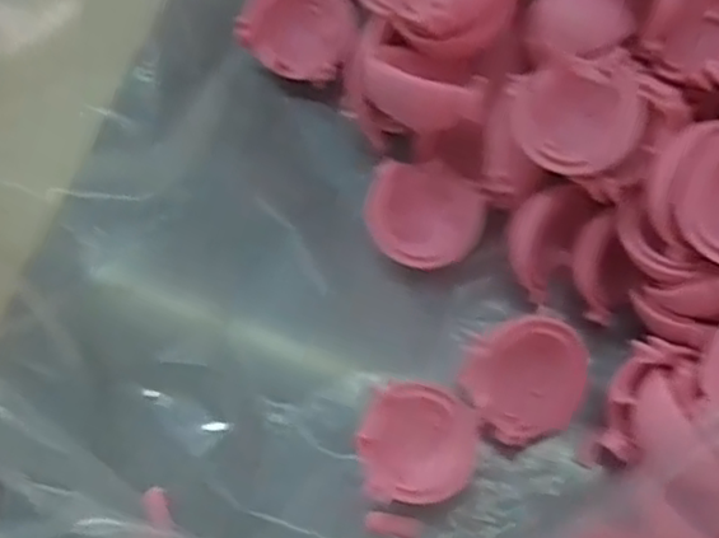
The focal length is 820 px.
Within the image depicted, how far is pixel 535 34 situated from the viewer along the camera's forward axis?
0.21 meters

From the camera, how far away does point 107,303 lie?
0.21 m

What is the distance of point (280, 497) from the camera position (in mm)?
206

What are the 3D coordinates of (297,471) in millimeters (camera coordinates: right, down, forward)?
(-16, 53, 210)

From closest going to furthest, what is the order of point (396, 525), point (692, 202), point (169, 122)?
point (692, 202), point (396, 525), point (169, 122)

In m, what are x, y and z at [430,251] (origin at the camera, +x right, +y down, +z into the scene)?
(0.019, -0.004, 0.220)

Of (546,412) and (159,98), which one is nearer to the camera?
(546,412)

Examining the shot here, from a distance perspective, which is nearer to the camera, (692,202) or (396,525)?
(692,202)

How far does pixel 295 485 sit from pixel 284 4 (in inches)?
5.39

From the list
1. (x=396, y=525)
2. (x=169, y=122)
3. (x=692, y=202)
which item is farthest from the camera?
(x=169, y=122)

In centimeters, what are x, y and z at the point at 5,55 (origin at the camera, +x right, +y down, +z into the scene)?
(-11.2, -6.7, 27.6)

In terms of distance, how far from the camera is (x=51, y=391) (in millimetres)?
204

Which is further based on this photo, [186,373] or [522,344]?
[186,373]

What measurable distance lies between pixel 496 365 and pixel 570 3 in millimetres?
94

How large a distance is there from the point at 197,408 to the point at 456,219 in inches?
3.32

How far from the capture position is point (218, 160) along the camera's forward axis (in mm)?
227

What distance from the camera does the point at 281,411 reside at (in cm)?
21.5

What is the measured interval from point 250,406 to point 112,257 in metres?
0.05

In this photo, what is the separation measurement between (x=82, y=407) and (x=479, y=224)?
11.2cm

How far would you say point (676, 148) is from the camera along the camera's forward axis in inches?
7.21

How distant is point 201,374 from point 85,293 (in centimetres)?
3.4

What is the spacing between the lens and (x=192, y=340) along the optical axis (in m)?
0.21

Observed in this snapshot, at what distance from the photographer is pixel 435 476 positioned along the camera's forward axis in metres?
0.20
